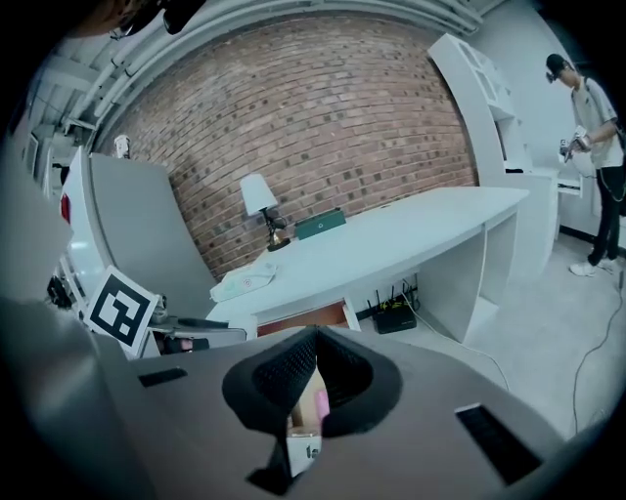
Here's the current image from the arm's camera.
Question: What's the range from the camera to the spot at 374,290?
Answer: Approx. 0.925 m.

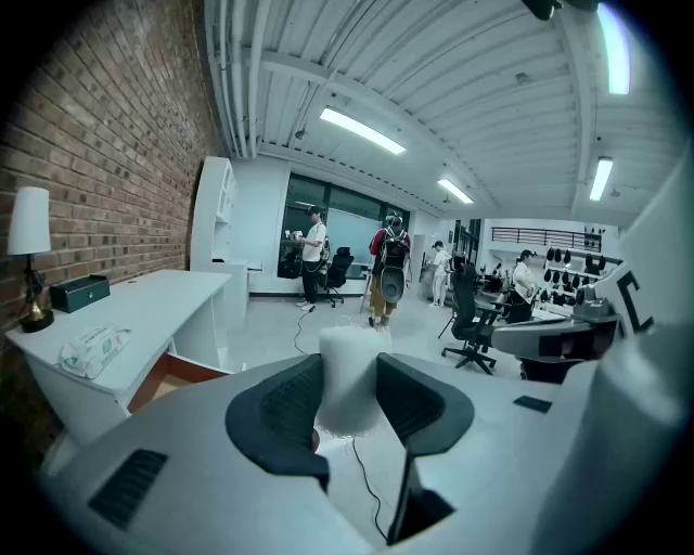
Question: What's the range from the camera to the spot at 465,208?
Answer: Approx. 4.375 m.

